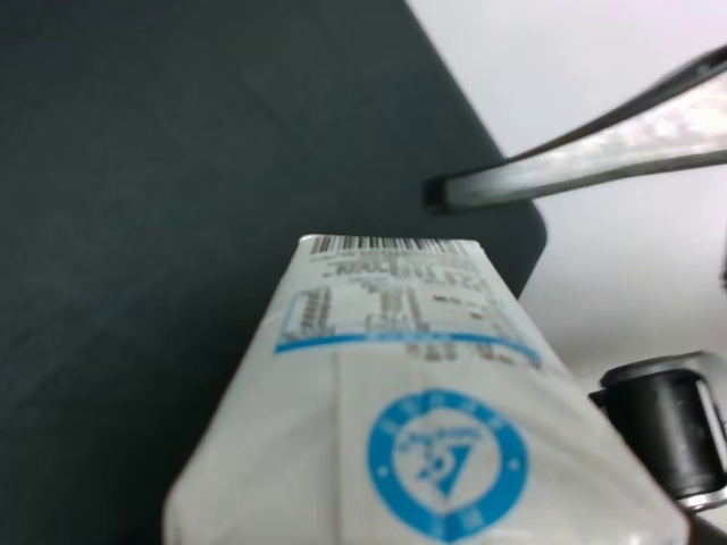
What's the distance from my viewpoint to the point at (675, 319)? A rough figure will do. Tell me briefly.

From the viewpoint of this photo, the point at (675, 319) is 75 cm away.

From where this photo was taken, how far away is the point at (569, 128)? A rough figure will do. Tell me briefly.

The point at (569, 128) sits 66 cm from the camera.

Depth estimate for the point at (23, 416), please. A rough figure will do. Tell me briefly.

The depth of the point at (23, 416) is 34 cm.

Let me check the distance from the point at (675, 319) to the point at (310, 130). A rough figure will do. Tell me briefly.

Taking depth into account, the point at (675, 319) and the point at (310, 130) are 47 cm apart.

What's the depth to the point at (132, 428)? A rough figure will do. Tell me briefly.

From where the picture was taken, the point at (132, 428) is about 37 cm away.

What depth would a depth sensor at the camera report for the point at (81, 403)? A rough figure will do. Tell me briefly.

The point at (81, 403) lies at roughly 36 cm from the camera.

